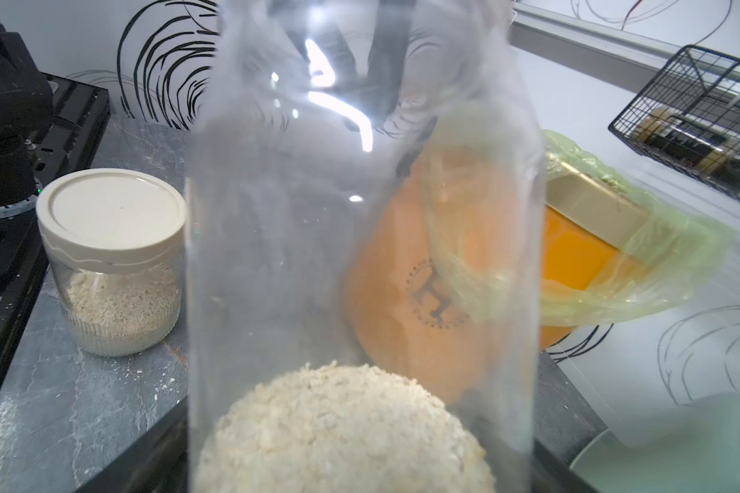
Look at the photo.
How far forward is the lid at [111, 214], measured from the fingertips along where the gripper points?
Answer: 0.104 m
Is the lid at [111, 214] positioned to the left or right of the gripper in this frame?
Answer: left
